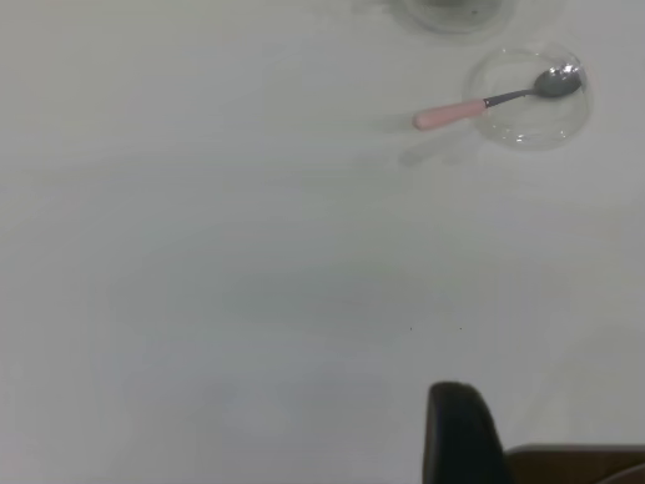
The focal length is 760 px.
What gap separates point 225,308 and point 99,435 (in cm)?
10.8

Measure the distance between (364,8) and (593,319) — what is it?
295mm

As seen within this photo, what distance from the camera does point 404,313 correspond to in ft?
1.603

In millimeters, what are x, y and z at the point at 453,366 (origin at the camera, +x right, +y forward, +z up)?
(81, 473, -77)

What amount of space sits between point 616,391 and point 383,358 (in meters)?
0.141

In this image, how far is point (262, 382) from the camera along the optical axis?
0.469m

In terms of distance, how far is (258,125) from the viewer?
0.555 m

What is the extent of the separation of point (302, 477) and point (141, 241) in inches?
7.45

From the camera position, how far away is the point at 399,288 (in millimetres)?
496

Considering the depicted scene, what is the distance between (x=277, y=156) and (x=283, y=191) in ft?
0.096

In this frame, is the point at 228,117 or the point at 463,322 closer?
the point at 463,322

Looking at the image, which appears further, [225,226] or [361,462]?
[225,226]

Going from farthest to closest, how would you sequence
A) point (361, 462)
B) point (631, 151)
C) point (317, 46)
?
point (317, 46) → point (631, 151) → point (361, 462)

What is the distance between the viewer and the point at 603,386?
1.534 ft

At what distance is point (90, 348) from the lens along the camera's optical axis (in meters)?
0.479

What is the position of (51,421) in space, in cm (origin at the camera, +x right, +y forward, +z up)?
(-16.3, 45.9, -10.8)

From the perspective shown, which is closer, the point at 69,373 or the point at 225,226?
the point at 69,373

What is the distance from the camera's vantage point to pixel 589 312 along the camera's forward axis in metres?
0.489

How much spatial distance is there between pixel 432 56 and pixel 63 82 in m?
0.276

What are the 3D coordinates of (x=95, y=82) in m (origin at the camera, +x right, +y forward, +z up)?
(-0.169, 0.573, 0.118)

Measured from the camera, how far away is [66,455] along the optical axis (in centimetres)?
45.0

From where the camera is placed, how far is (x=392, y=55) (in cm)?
58.4

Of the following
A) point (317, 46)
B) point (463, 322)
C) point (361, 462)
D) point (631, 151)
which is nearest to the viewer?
point (361, 462)
